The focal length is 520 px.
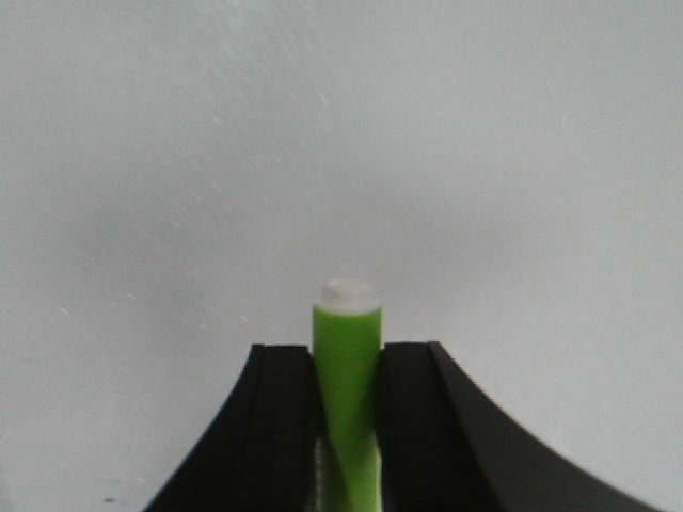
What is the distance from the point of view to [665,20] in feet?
0.55

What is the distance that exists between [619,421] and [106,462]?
170 millimetres

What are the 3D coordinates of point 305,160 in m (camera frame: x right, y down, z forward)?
(-0.011, -0.027, 0.172)

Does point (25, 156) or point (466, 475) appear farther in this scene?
point (25, 156)

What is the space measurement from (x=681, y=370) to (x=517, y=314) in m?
0.06

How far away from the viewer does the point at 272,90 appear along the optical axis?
0.563ft

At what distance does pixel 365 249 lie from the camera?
173mm

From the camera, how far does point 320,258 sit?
0.17 m

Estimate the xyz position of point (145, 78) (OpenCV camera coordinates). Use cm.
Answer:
(-6.2, -5.4, 17.2)

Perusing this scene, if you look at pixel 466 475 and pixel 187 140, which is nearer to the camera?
pixel 466 475

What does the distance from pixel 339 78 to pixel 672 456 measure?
0.540ft

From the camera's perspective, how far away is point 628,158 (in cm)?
17.1

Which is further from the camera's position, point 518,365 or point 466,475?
point 518,365

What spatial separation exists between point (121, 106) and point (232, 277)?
67mm

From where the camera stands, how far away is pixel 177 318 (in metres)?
0.17

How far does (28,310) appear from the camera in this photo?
17.5cm

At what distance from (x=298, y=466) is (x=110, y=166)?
132mm

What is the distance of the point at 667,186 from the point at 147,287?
172 millimetres

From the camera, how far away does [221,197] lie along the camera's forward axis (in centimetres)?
17.3

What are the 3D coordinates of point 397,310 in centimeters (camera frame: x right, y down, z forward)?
(2.0, 2.2, 17.4)

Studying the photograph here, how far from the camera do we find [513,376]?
0.569 feet
